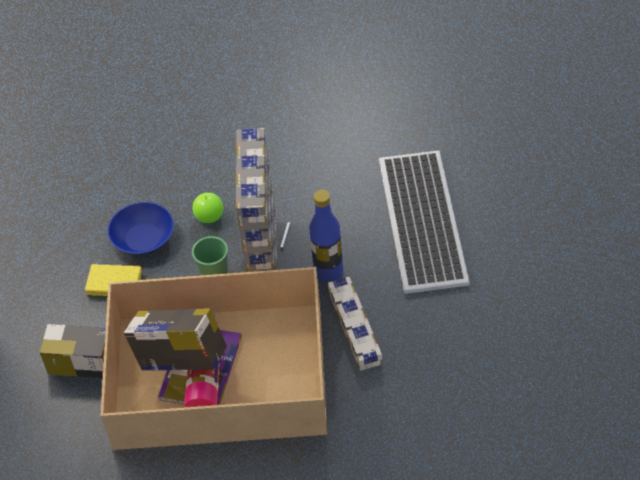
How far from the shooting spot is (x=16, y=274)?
2.90 m

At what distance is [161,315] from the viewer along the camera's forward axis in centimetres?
262.3

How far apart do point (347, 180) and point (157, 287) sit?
0.51 m

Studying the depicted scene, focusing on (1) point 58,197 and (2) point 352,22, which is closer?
(1) point 58,197

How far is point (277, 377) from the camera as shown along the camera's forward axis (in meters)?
2.69

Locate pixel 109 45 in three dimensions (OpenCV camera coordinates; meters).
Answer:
(-0.493, -0.456, 3.311)

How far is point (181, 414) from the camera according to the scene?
2537 mm

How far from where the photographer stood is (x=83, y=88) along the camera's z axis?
3226mm

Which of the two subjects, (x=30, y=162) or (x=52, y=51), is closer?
(x=30, y=162)

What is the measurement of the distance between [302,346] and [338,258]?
19.2 cm

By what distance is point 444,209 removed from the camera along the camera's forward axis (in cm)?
291.3

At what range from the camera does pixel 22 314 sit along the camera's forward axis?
283.1 centimetres

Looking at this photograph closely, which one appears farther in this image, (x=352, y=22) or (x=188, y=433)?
(x=352, y=22)

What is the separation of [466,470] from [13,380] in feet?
2.92

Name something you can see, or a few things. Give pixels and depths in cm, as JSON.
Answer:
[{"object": "sponge", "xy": [108, 275], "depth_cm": 284.9}]

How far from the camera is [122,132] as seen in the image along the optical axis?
3.13 meters

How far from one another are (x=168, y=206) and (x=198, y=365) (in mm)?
502

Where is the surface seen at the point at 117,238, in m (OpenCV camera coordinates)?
(-0.419, -0.003, 2.920)
